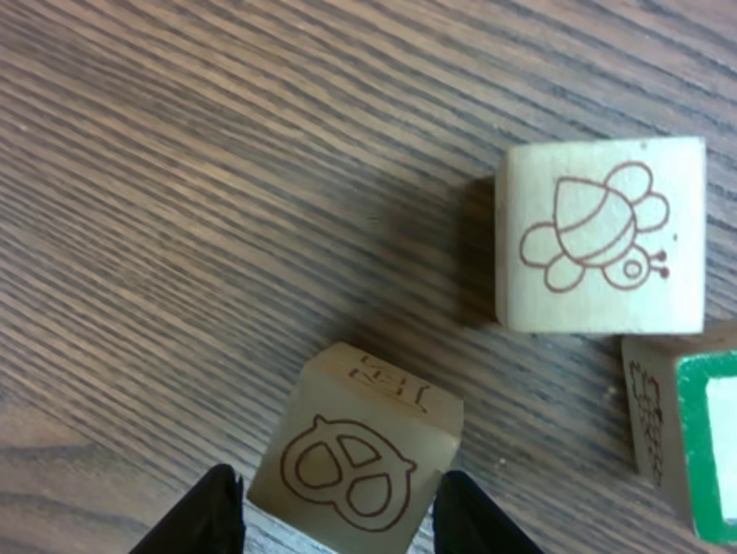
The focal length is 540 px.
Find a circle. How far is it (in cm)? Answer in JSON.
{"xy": [634, 271], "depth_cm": 8.2}
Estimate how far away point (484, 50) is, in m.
0.114
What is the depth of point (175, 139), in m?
0.129
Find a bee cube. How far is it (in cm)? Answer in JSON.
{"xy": [602, 199], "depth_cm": 8.3}
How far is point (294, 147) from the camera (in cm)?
12.3
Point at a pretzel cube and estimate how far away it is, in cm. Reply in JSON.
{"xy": [355, 459], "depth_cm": 8.9}
